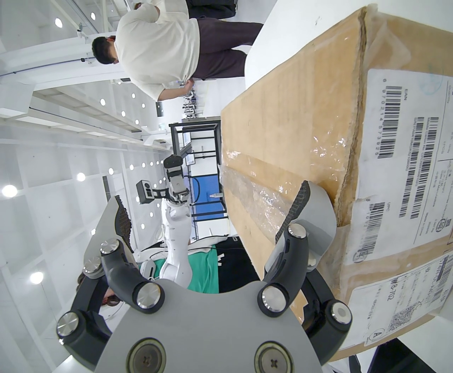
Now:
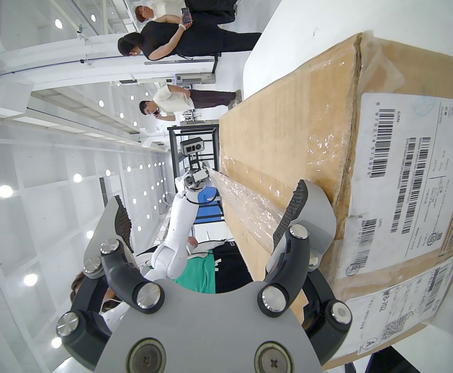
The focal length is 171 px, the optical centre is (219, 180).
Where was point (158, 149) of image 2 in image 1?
[160, 147]
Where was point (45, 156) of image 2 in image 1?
[48, 155]
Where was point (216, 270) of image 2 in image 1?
[219, 264]
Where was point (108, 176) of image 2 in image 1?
[111, 174]
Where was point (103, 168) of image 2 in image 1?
[106, 166]
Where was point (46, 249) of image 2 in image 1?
[52, 247]
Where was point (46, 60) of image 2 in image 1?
[47, 60]
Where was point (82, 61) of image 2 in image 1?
[83, 60]
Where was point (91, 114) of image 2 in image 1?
[93, 113]
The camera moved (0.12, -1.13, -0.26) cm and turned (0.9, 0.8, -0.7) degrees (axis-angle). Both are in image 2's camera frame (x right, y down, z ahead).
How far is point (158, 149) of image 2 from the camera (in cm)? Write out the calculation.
In image 1: (160, 147)
Lens distortion: small
Without the rotation = (160, 147) rotated by (-0.9, -0.8, 0.7) degrees = (158, 149)
Disparity in x = 158 - 158 = 0 px, too small to triangulate
Estimated depth: about 635.9 cm
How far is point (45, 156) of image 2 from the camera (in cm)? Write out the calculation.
In image 1: (48, 155)
Lens distortion: too large to triangulate
Estimated depth: about 333.6 cm
